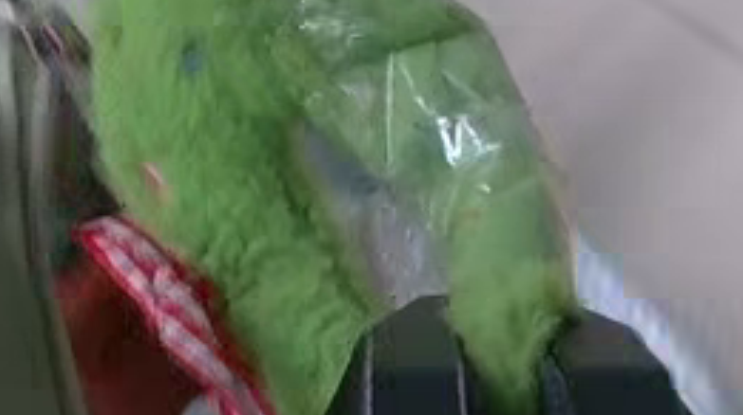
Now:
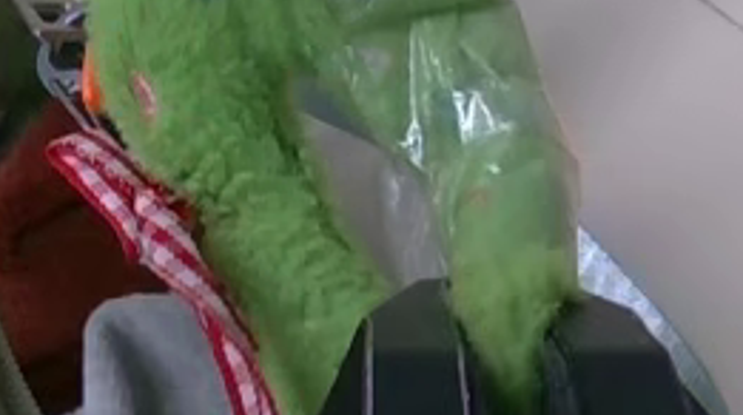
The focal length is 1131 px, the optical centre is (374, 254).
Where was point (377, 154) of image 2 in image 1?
moved
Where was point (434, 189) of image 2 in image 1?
moved
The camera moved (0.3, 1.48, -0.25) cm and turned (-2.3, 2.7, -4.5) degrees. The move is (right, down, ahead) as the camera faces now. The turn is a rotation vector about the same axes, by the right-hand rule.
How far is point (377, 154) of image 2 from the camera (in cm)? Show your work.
In image 1: it moved, so can't triangulate
Estimated depth: about 10.4 cm
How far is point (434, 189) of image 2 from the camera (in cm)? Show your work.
In image 1: it moved, so can't triangulate
Estimated depth: about 9.6 cm
